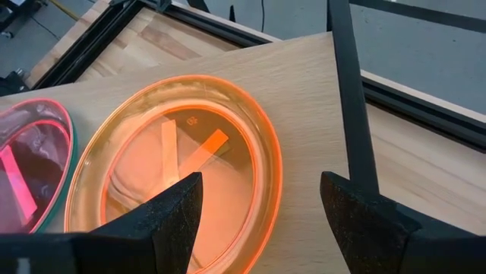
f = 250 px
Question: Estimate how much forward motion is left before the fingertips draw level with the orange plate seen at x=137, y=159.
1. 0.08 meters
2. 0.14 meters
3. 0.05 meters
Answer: 1

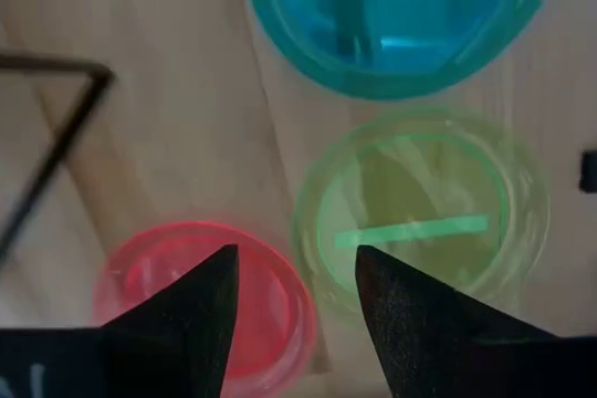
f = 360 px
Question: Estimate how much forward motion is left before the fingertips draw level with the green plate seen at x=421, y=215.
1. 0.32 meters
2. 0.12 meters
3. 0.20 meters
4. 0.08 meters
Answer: 2

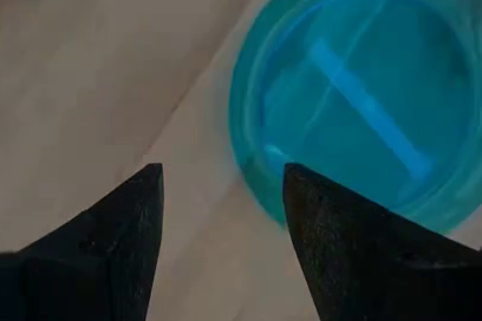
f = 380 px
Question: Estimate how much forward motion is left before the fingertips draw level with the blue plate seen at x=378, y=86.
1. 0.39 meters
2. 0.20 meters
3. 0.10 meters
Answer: 3

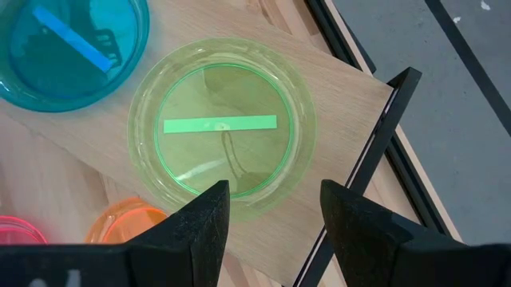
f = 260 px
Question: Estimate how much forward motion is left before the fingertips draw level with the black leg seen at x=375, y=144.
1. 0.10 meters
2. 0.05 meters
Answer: 1

